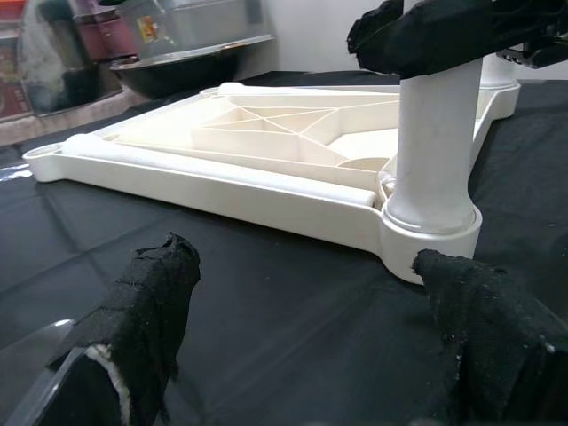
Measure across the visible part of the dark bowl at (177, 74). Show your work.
Real size ≈ 26.9 cm
Opposite edges: (122, 80), (237, 68)
Size in the image = √((237 − 122)² + (80 − 68)²) = 116 px
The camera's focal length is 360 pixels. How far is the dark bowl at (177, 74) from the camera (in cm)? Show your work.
Distance from the camera = focal length × real size / size in the image = 360 × 26.9 / 116 = 83.5 cm
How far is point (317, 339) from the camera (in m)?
0.18
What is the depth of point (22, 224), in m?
0.35
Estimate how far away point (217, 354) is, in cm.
18.3
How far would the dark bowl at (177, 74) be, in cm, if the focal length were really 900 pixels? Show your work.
Distance from the camera = focal length × real size / size in the image = 900 × 26.9 / 116 = 208.7 cm
